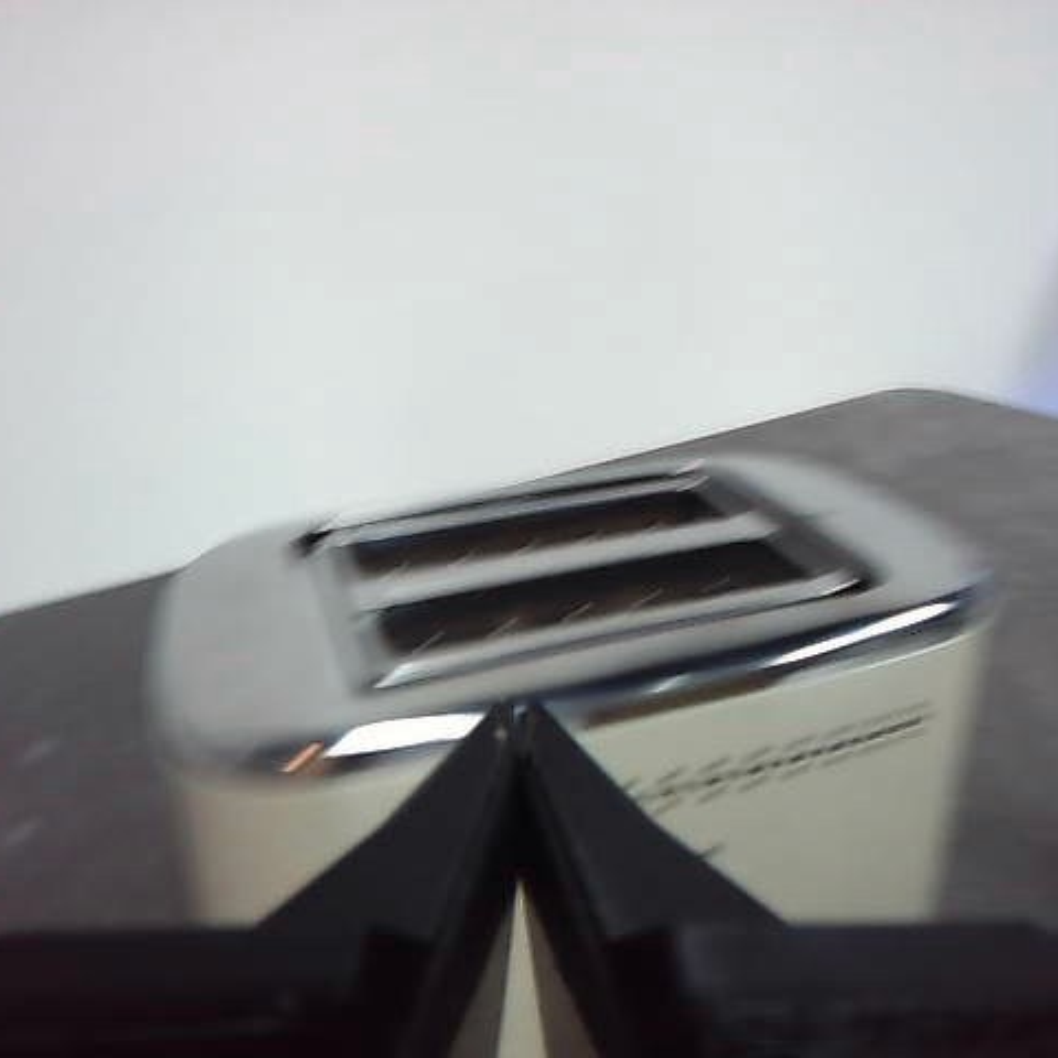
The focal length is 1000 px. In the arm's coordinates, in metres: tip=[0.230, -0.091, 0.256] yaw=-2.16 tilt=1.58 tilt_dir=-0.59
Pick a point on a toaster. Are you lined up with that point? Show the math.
Toaster: pixel (748, 629)
Going straight down, the gripper lands: below the picture
Offset right in the picture ≈ 0.059 m
Offset up in the picture ≈ 0.139 m
Picture right, in the arm's axes = (cos(yaw), sin(yaw)) = (cos(-2.16), sin(-2.16)) = (-0.556, -0.831)
Picture up, in the arm's axes = (-sin(yaw), cos(yaw)) = (0.831, -0.556)
Move = offset right × picture right + offset up × picture up = 0.059 × (-0.556, -0.831) + 0.139 × (0.831, -0.556) = (0.083, -0.126) m
New position = tip + move = (0.230, -0.091) + (0.083, -0.126) = (0.313, -0.217) m
Length of the move = √(0.083² + (-0.126)²) = 0.151 m
Lined up (within 0.02 m)? 0.151 ≥ 0.02, so no
